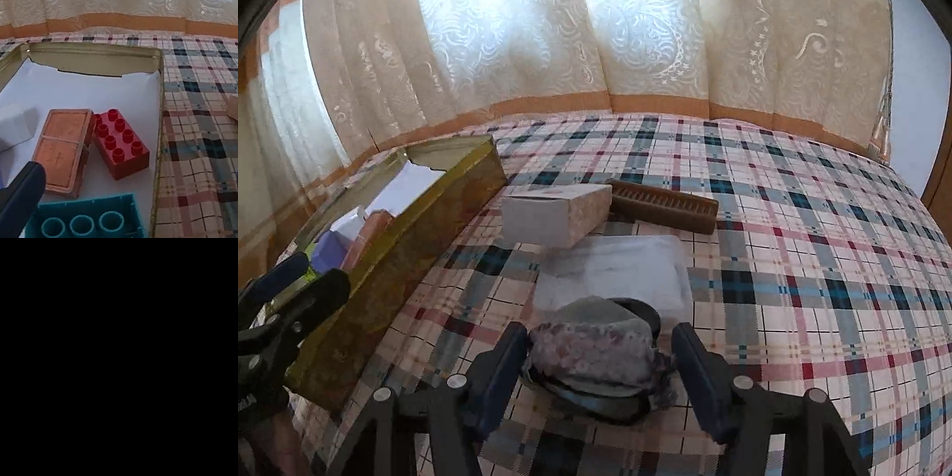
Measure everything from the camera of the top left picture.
the red brick near (123, 147) ↔ the white box near (9, 125) distance: 10 cm.
the red brick near (123, 147) est. width: 3 cm.
more distant of the copper case near (66, 151) / the gold tin near (86, 47): The gold tin.
